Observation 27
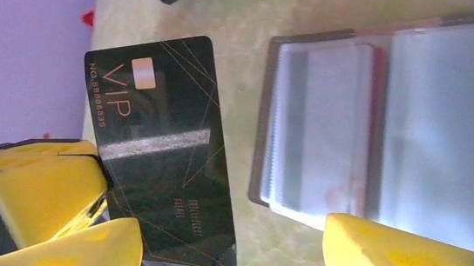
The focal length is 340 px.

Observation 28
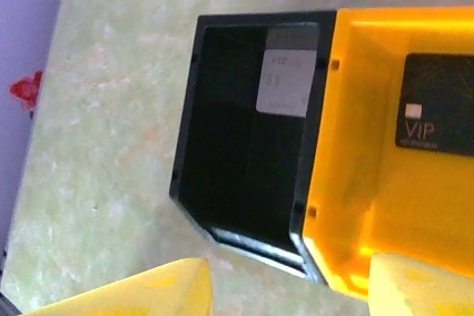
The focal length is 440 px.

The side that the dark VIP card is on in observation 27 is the left.
